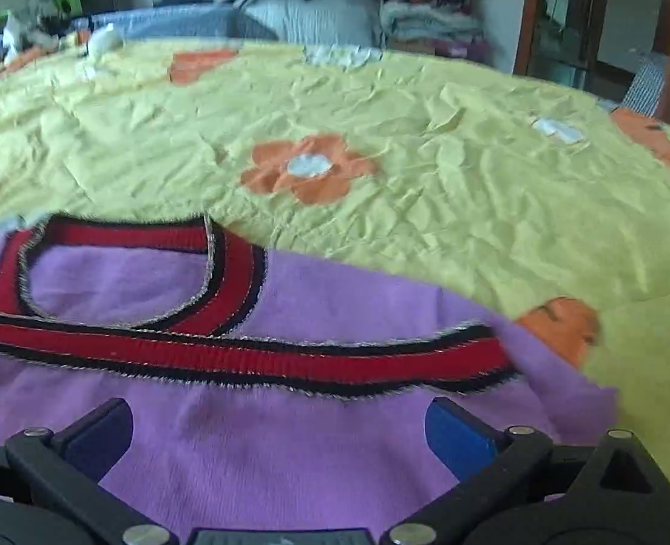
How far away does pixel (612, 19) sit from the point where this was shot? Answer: I'd estimate 2.856m.
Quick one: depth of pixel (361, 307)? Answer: Roughly 0.216m.
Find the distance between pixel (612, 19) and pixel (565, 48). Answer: ~0.560m
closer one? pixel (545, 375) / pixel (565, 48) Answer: Pixel (545, 375) is nearer the lens.
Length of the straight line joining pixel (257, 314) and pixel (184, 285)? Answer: ~0.044m
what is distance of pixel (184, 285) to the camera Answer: Roughly 0.224m.
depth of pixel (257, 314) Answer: Roughly 0.212m from the viewpoint.
